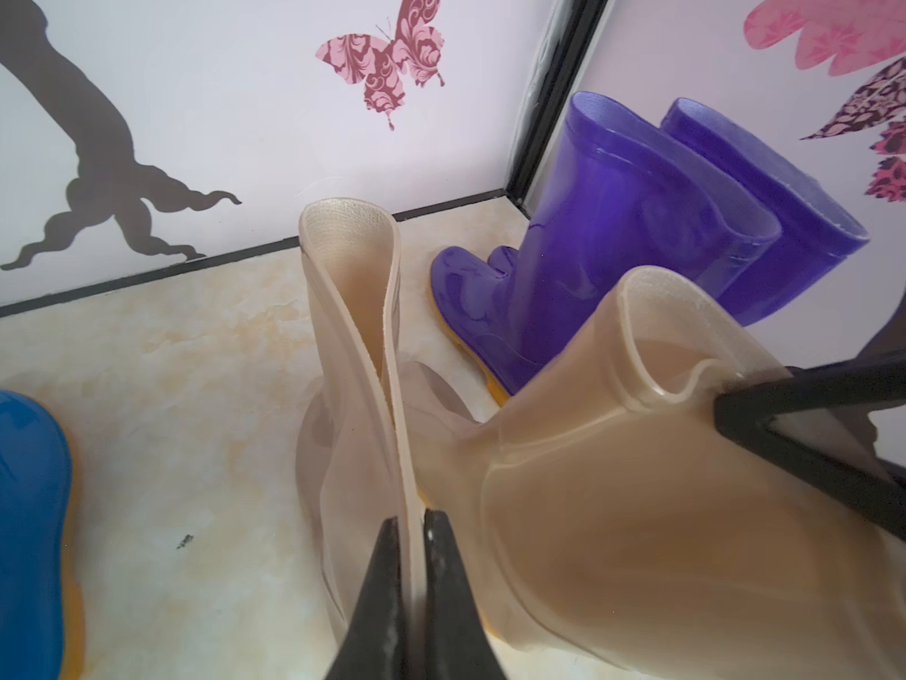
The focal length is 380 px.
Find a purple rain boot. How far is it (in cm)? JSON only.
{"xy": [639, 204], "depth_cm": 27.0}
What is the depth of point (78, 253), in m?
0.440
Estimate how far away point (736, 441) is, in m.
0.151
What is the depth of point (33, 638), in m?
0.233
